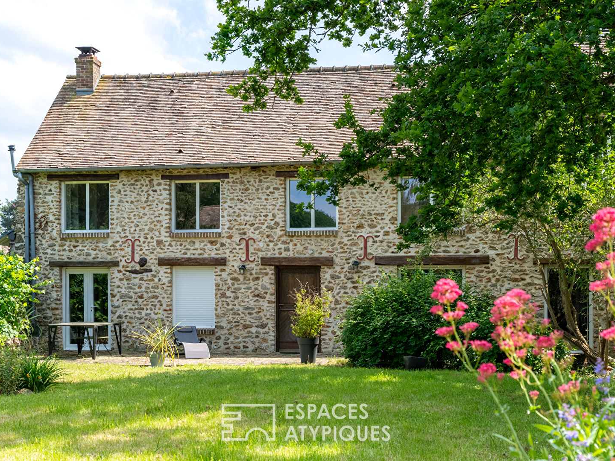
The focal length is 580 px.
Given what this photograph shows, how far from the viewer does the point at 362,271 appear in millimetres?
14120

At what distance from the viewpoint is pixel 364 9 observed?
9.14 meters

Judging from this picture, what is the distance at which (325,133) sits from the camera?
1492 cm

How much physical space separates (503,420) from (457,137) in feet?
10.5

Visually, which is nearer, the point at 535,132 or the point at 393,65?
the point at 535,132

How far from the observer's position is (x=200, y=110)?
16540 mm

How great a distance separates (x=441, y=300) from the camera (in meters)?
2.63

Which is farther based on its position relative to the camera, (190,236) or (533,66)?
(190,236)

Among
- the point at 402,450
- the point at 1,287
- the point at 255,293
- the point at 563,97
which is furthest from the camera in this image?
the point at 255,293

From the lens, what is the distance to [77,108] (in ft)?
55.6

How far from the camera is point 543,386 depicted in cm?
791

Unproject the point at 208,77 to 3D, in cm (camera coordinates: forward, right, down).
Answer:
(1760, -302, -465)

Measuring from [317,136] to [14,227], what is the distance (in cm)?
828

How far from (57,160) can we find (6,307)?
14.5ft

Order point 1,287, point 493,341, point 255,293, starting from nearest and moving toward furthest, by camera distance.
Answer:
point 493,341
point 1,287
point 255,293

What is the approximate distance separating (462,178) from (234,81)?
11.2 m

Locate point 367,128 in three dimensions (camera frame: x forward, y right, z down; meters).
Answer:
(14.71, 1.54, -2.59)

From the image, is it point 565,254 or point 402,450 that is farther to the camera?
point 565,254

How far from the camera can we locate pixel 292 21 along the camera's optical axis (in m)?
8.55

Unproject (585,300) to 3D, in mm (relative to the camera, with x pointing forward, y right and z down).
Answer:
(13655, 6565, 1658)

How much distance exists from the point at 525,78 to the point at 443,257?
28.1 ft

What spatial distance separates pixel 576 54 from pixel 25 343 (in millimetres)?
13038

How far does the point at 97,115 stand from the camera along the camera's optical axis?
54.7ft
